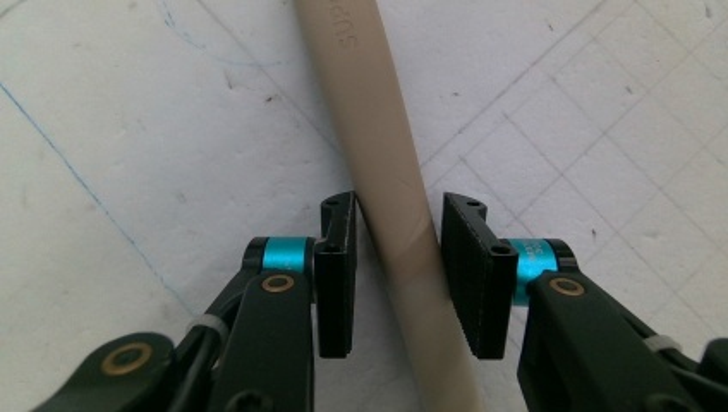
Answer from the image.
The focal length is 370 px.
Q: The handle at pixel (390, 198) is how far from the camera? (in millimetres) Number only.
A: 87
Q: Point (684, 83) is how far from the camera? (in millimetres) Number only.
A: 117
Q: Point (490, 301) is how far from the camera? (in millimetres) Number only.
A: 70
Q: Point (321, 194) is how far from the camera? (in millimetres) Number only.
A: 112
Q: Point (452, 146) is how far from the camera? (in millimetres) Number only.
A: 114
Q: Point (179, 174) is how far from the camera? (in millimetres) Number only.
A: 113
